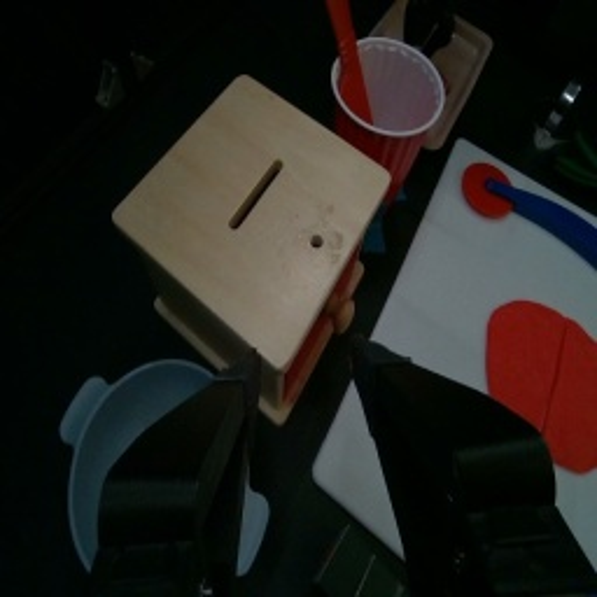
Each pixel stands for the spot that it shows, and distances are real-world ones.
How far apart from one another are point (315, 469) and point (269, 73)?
40.5cm

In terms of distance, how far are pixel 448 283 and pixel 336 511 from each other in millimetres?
225

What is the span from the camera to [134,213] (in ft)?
0.879

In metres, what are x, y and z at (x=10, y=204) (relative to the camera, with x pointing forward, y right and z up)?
(0.394, -0.315, 0.079)

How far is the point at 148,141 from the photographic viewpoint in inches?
18.08

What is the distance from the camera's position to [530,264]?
424 millimetres

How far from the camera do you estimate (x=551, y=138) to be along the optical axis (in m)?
0.503

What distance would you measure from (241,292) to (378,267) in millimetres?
214

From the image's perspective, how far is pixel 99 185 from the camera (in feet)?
1.408

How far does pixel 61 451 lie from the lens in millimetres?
324

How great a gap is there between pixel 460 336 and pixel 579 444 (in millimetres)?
130

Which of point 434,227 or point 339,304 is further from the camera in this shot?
point 434,227

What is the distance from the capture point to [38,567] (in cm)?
29.2

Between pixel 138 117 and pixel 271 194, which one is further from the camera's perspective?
pixel 138 117

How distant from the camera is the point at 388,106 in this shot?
1.353 ft

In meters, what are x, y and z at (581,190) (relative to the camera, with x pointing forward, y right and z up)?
(0.485, 0.378, 0.112)

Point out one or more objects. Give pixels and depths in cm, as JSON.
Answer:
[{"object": "wooden box", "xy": [253, 215], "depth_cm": 27.3}, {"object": "red cup", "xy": [388, 94], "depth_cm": 40.7}]

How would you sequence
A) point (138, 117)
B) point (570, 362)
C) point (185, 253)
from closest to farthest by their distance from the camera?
1. point (185, 253)
2. point (570, 362)
3. point (138, 117)
